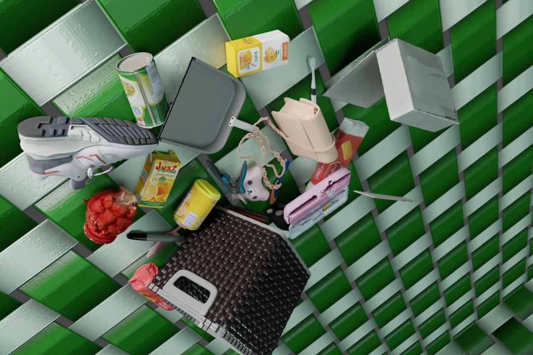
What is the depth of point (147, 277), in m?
1.08
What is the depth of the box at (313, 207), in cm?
117.0
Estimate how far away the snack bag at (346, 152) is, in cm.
117.2
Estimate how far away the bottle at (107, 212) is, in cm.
91.7
